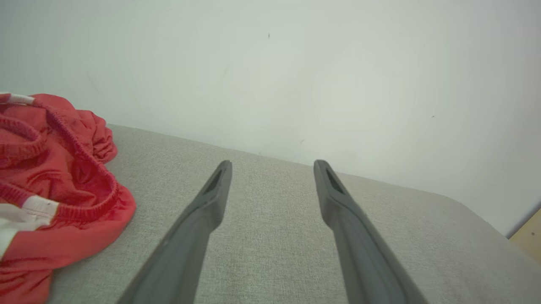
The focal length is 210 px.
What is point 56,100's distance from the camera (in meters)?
0.278

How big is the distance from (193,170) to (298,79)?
378 millimetres

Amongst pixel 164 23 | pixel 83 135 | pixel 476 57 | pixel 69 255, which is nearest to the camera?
pixel 69 255

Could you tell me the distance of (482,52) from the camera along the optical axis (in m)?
0.586

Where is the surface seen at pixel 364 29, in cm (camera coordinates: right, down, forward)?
(24.5, -30.2, 53.2)

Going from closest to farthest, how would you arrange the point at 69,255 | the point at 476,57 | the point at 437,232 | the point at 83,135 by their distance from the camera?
the point at 69,255 → the point at 83,135 → the point at 437,232 → the point at 476,57

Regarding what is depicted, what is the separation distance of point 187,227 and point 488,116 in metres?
0.990

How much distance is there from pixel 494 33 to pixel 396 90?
0.326 metres

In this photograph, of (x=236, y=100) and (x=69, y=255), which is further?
(x=236, y=100)

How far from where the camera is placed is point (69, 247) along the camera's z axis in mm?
157

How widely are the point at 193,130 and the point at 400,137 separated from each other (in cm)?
64.8

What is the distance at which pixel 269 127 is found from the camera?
24.43 inches

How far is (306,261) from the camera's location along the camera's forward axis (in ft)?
0.786

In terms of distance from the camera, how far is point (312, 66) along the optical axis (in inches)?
21.98

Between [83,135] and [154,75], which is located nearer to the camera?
[83,135]

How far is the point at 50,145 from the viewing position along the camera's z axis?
0.659 feet

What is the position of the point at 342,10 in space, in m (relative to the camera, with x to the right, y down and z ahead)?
(0.179, -0.335, 0.509)

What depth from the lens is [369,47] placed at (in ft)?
1.809

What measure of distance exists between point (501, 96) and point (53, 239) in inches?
42.55

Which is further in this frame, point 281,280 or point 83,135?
point 83,135

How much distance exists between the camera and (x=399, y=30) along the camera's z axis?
0.540 metres

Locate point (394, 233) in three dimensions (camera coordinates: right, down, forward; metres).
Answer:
(0.201, 0.141, 0.331)

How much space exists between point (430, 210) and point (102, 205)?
0.591m
